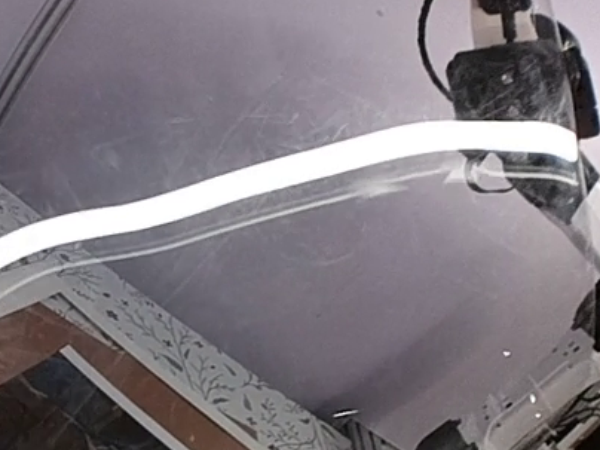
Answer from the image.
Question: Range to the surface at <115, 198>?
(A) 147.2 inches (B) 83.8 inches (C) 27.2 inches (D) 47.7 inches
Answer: (C) 27.2 inches

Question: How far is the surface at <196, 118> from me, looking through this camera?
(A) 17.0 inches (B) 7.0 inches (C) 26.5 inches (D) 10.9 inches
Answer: (C) 26.5 inches

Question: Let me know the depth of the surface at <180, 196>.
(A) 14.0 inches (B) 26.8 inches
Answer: (B) 26.8 inches

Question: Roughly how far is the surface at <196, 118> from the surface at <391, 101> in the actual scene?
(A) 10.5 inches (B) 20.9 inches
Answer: (A) 10.5 inches

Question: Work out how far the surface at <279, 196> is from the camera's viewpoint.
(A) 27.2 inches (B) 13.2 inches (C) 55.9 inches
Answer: (A) 27.2 inches

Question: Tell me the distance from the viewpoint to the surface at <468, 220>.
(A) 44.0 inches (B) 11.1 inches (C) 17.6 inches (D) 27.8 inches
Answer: (D) 27.8 inches

